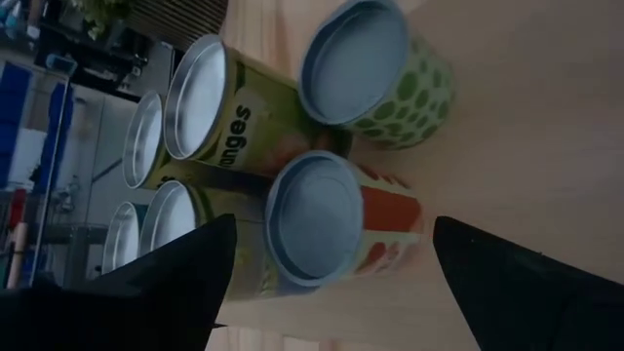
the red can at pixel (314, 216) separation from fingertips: 5.4 centimeters.
